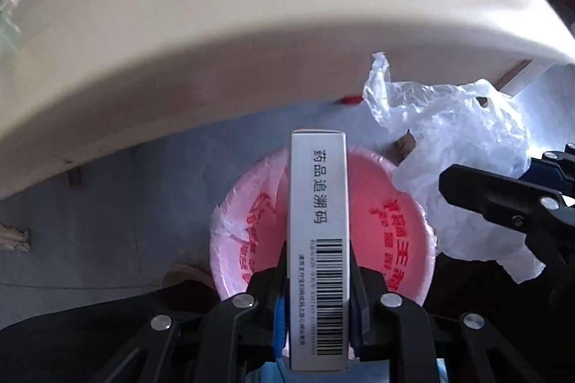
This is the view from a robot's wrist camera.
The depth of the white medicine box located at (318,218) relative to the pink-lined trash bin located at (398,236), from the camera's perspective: closer.
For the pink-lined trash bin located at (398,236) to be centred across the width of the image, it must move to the left.
